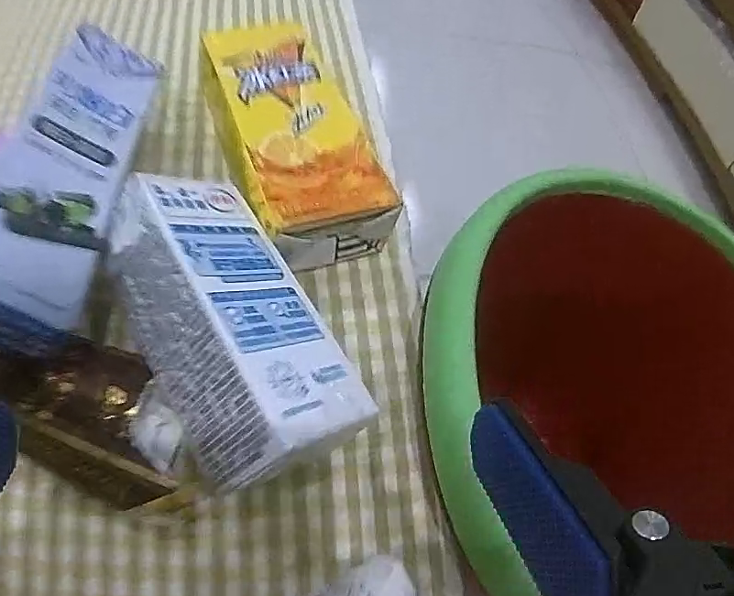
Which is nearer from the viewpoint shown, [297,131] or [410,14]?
[297,131]

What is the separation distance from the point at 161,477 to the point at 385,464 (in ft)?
0.280

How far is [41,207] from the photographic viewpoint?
0.162m

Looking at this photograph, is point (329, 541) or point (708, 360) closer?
point (329, 541)

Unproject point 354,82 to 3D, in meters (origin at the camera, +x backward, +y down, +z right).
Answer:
(-0.312, -0.124, -0.004)

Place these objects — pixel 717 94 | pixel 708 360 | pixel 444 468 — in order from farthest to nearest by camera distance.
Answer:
1. pixel 717 94
2. pixel 708 360
3. pixel 444 468

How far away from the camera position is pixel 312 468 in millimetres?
205

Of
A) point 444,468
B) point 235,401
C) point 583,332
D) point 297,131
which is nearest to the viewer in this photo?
point 235,401

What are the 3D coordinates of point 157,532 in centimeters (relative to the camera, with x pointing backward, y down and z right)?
(-18.0, 8.6, -7.1)

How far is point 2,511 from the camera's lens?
0.542 feet

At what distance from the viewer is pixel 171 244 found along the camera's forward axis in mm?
172

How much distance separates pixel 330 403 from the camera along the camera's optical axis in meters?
0.173

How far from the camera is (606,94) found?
116.4 cm

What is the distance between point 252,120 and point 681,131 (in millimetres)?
1291

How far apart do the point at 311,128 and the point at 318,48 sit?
11.5 cm

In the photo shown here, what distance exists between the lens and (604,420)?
1.347 feet

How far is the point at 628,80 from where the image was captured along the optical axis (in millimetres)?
1224

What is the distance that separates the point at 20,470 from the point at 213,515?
0.074 m

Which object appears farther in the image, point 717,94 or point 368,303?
point 717,94

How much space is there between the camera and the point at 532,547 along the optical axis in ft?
0.296

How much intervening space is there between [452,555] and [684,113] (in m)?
1.269

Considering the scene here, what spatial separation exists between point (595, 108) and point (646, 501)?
0.984 metres

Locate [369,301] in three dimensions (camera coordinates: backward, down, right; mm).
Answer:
(-245, 2, 1)
